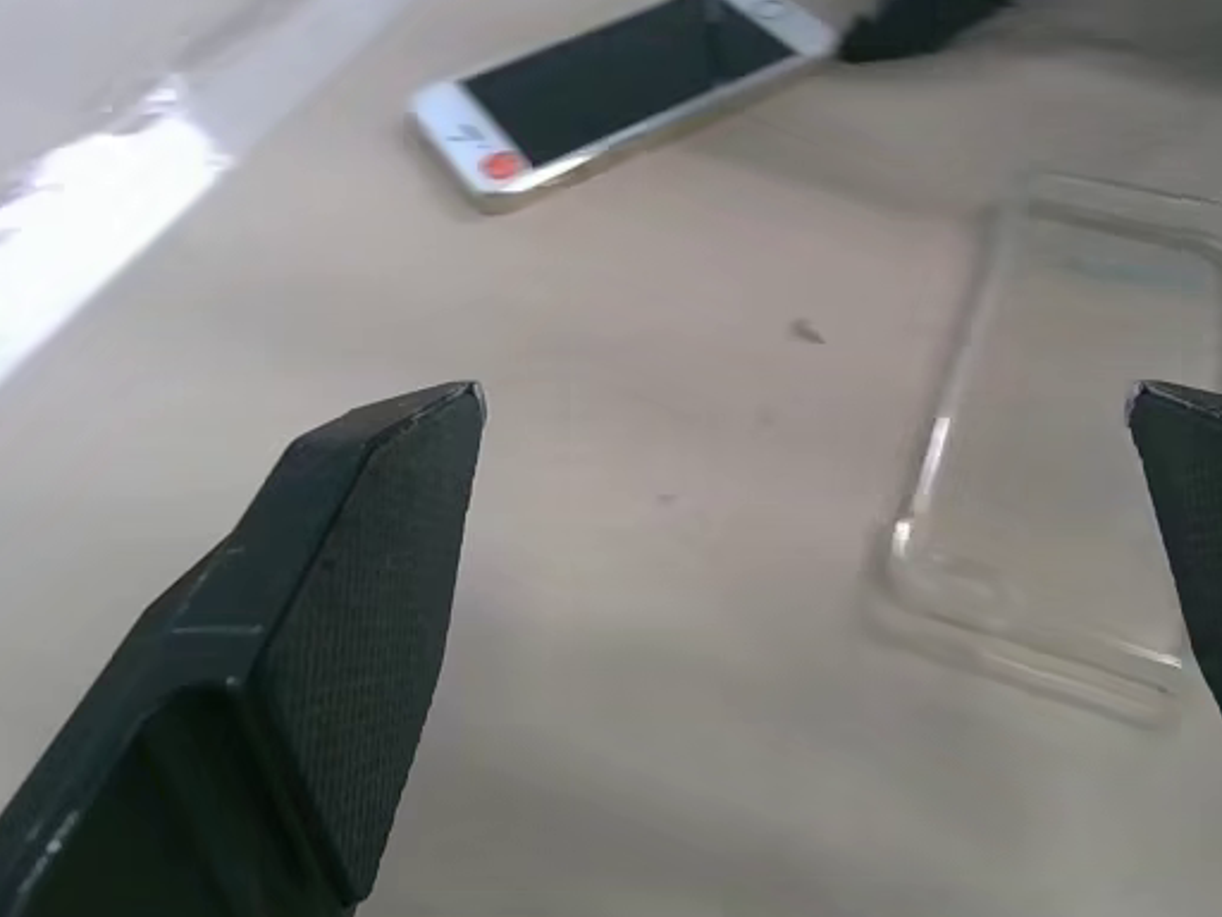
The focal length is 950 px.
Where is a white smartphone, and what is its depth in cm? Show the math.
Position in the image: (523, 127)
Opposite edges: (445, 157), (813, 16)
Size in the image = √((813 − 445)² + (157 − 16)²) = 394 px
True size ≈ 11.6 cm
Distance = focal length × true size / size in the image = 950 × 11.6 / 394 = 28.0 cm
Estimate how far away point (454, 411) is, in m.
0.093
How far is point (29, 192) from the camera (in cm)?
26.1
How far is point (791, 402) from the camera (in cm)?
20.0
